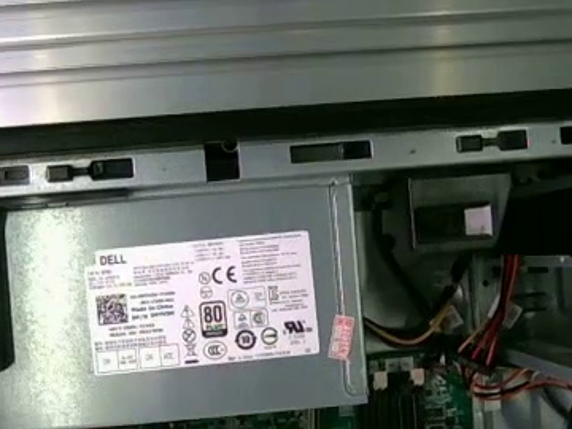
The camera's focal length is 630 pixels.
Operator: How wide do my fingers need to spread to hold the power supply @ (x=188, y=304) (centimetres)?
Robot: roughly 7.6 centimetres
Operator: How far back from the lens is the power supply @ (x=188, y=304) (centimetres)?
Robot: roughly 21.6 centimetres
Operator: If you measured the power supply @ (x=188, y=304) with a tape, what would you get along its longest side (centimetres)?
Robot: roughly 11.8 centimetres
